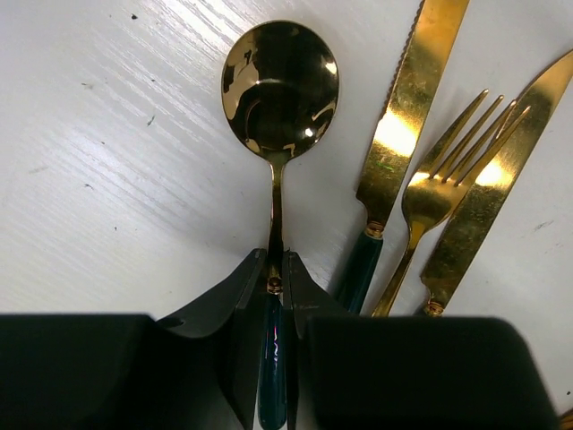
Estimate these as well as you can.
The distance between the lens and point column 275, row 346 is 16 centimeters.
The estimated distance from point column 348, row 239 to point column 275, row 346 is 6 centimeters.
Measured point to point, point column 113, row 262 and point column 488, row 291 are 17 centimeters apart.
